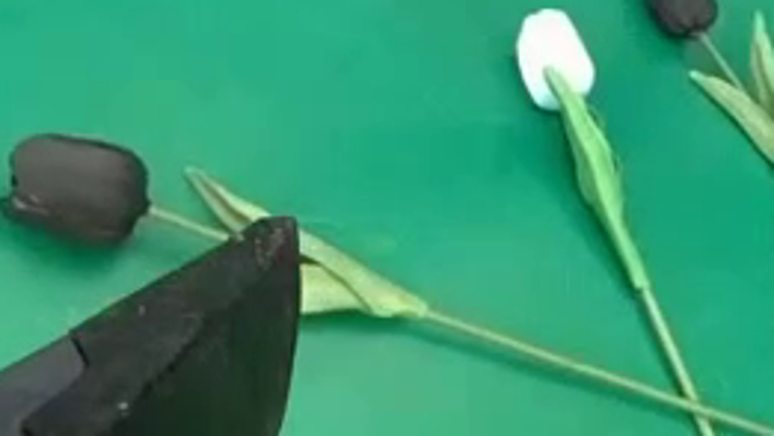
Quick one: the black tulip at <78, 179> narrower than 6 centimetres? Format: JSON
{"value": true}
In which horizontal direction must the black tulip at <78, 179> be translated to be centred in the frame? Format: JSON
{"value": "right"}
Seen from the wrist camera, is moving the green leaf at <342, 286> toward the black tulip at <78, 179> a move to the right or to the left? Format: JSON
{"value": "left"}
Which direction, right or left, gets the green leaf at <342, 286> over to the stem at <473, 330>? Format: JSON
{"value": "right"}
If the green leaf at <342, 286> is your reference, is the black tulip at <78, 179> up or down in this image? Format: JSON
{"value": "up"}
